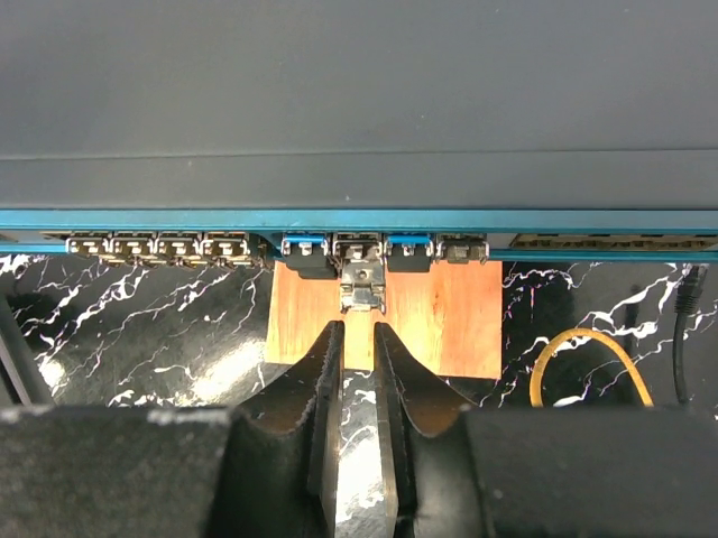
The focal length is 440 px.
The flat teal-fronted switch box located at (x=359, y=112) is at a depth of 4.7 inches.
The spot at pixel (x=478, y=334) has a depth from the camera of 15.6 inches.
Relative to the camera, the spot at pixel (x=295, y=107) sits at a depth of 4.8 inches.
From the lens, the tiny pale-grey plug located at (x=361, y=283) is about 5.3 inches away.
In the depth comparison of the spot at pixel (x=574, y=369) and the spot at pixel (x=202, y=404), the closer one is the spot at pixel (x=574, y=369).
From where the picture was taken, the spot at pixel (x=561, y=141) is about 4.4 inches away.
The z-distance from the camera to the spot at pixel (x=595, y=92) is 4.5 inches.
